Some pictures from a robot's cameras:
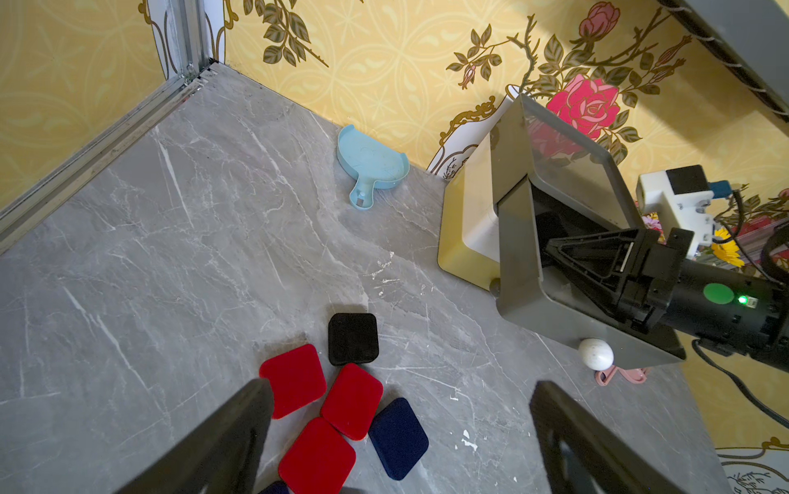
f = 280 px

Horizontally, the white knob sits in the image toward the right.
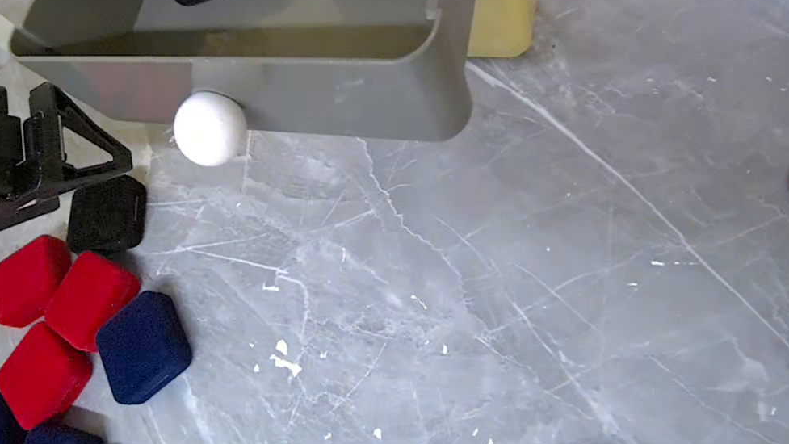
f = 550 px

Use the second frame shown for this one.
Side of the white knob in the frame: left.
